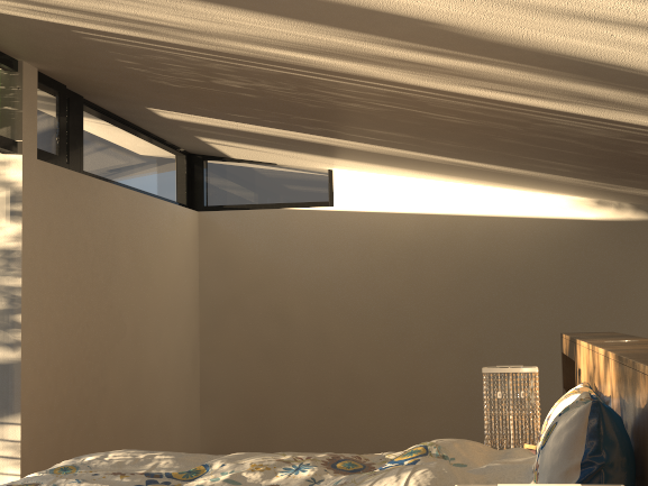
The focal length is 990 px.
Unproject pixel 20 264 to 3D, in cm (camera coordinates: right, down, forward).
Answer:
(-156, 11, 520)

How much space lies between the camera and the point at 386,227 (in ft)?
25.8

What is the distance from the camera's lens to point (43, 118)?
5.56 m

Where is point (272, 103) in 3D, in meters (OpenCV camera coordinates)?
(-0.28, -0.77, 5.49)

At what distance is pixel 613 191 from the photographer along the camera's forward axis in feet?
23.0

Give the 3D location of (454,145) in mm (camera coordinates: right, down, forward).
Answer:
(795, -595, 6008)

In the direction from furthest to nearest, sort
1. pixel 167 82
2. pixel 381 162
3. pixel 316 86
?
pixel 381 162 > pixel 167 82 > pixel 316 86

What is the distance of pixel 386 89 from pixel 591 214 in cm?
344

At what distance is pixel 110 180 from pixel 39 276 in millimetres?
1364

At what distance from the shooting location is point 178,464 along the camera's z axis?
3598 millimetres

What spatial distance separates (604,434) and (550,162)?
13.4 feet

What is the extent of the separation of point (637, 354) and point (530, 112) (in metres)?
2.13

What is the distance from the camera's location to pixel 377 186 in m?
7.90

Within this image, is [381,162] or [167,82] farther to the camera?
[381,162]

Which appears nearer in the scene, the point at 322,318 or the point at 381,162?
the point at 381,162

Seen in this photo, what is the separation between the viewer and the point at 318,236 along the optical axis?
796cm

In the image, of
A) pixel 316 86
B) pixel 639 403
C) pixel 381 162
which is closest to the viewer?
pixel 639 403

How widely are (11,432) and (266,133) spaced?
8.32 ft

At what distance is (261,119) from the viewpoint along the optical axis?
6.07m

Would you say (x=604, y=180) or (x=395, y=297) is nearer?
(x=604, y=180)

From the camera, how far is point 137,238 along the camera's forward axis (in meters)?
6.81

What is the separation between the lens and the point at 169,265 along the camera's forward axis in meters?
7.42

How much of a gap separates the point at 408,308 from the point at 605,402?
4.58 metres
